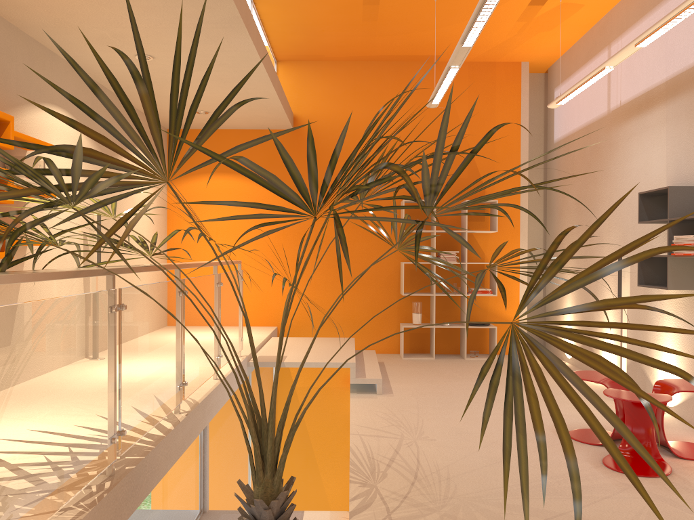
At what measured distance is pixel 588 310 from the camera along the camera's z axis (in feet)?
5.77

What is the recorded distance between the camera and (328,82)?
7894 millimetres

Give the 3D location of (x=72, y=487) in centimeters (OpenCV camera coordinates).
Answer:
(-99, 82, 217)

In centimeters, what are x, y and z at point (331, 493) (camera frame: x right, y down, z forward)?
(-21, 309, 795)

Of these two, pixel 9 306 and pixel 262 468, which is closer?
pixel 9 306

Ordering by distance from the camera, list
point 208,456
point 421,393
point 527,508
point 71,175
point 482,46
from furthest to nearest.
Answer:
1. point 482,46
2. point 421,393
3. point 208,456
4. point 71,175
5. point 527,508

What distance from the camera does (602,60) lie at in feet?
21.0

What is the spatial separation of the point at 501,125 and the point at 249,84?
446cm

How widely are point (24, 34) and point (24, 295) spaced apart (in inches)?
76.3

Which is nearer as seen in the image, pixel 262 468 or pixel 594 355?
pixel 594 355

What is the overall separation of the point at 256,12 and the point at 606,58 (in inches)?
145

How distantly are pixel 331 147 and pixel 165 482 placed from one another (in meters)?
5.41

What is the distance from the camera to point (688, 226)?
4565mm

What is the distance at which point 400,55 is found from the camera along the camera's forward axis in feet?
25.1

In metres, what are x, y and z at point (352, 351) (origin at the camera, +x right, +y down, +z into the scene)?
(0.06, 0.95, 6.24)

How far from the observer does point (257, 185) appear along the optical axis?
7915mm

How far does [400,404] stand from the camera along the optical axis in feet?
17.3

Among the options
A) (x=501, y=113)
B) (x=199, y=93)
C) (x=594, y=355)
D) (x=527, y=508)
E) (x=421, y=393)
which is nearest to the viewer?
(x=527, y=508)

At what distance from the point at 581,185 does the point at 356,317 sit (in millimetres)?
3200

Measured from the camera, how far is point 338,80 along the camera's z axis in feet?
25.9

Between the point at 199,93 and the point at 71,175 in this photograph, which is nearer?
the point at 71,175

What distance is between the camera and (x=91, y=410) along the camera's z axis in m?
2.33

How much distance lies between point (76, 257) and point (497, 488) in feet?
8.32
